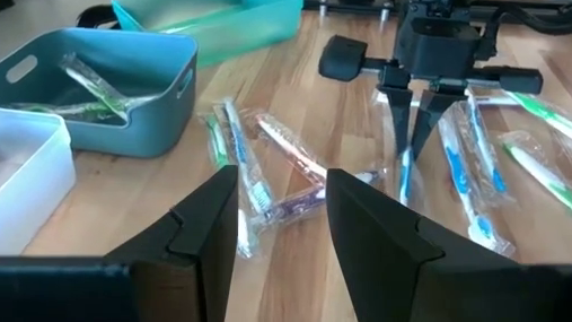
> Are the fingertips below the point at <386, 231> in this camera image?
no
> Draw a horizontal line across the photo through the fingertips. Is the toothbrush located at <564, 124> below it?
no
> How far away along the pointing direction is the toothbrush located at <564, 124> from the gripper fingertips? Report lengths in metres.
0.272m
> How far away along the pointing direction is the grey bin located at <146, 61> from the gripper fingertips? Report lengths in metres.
0.351m
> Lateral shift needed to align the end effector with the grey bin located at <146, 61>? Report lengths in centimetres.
left 13.8cm
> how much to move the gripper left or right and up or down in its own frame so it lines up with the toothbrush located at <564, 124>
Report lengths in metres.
right 0.329m, down 0.076m
